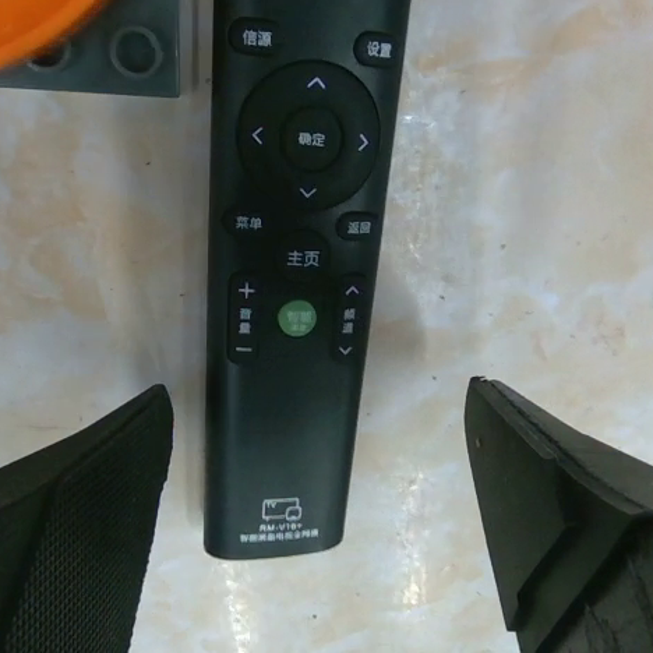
The approach-axis offset between the TCP and the black remote control near (310, 38) is three centimetres.
